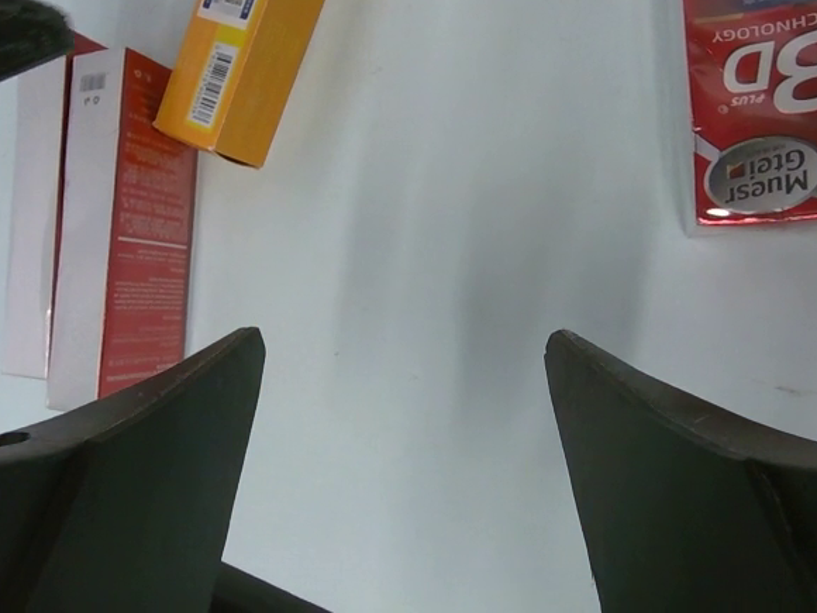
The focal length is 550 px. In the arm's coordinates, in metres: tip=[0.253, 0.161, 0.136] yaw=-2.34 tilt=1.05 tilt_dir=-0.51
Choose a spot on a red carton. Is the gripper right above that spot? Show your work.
Red carton: at (121, 303)
Going straight down, the gripper lands at: (510, 339)
Error right in the picture ≈ -0.194 m
Error up in the picture ≈ 0.019 m
Picture right, in the arm's axes = (cos(yaw), sin(yaw)) = (cos(-2.34), sin(-2.34)) = (-0.696, -0.718)
Picture up, in the arm's axes = (-sin(yaw), cos(yaw)) = (0.718, -0.696)
Move = error right * picture right + error up * picture up = -0.194 * (-0.696, -0.718) + 0.019 * (0.718, -0.696) = (0.149, 0.126) m
New position = tip + move = (0.253, 0.161) + (0.149, 0.126) = (0.402, 0.287) m
Distance to move = sqrt(0.149^2 + 0.126^2) = 0.195 m
Lined up (within 0.02 m)? 0.195 >= 0.02, so no
